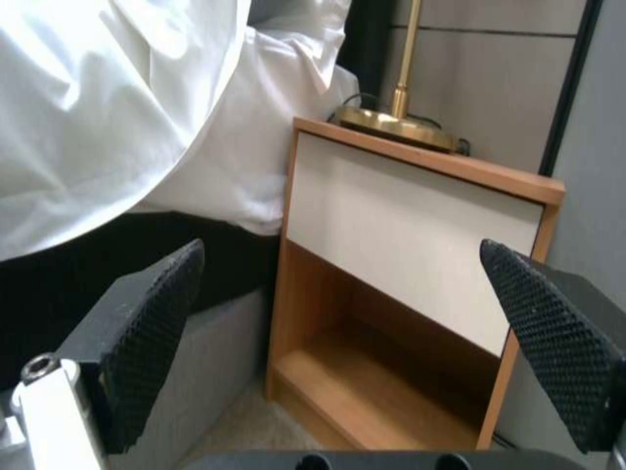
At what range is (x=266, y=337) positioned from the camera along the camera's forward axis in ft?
2.261

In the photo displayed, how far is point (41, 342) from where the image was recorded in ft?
1.109

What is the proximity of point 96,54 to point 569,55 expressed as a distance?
70.0 centimetres

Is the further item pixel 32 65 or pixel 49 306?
pixel 49 306

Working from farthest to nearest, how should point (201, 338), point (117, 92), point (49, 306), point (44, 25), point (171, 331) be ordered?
point (201, 338)
point (49, 306)
point (117, 92)
point (44, 25)
point (171, 331)

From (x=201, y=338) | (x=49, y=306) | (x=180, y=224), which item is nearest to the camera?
(x=49, y=306)

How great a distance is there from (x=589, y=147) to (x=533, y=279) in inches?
24.58

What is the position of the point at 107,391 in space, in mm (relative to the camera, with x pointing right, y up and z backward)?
(-46, -26, -70)

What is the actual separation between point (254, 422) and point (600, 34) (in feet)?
2.644

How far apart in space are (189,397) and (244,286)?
0.164m

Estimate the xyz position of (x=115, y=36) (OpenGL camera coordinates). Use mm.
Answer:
(-150, 113, -239)

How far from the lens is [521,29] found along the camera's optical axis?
0.585m

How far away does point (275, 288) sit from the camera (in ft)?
2.012

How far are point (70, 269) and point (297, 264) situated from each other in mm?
369

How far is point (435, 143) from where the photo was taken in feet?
1.582

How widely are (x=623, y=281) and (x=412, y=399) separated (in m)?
0.398

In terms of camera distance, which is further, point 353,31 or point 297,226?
point 353,31

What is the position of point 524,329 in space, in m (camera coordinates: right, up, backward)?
(0.065, -0.022, -0.097)

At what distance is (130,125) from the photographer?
0.263 metres

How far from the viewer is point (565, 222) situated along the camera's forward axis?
57.5 cm

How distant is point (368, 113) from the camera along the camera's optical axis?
505 millimetres

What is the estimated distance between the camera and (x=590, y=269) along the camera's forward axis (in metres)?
0.559

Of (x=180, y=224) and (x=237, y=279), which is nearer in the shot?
(x=180, y=224)
